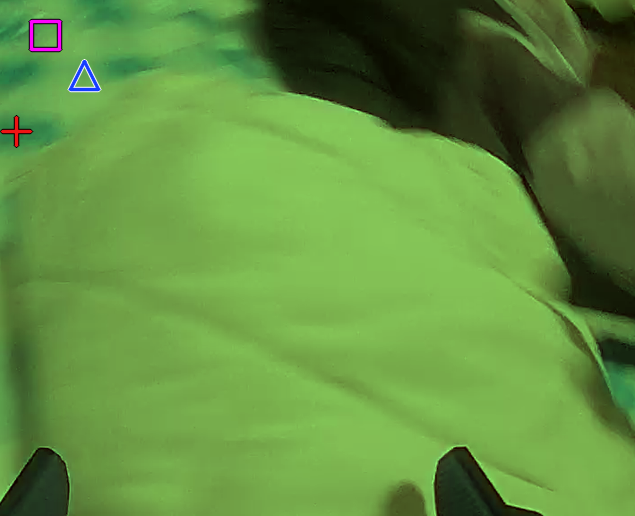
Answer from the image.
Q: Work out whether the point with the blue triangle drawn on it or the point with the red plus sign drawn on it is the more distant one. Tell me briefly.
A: The point with the blue triangle drawn on it is further.
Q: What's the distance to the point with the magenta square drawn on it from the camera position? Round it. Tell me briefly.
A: Maybe 19 in.
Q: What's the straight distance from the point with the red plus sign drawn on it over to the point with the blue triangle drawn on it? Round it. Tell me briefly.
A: Approximately 5 in.
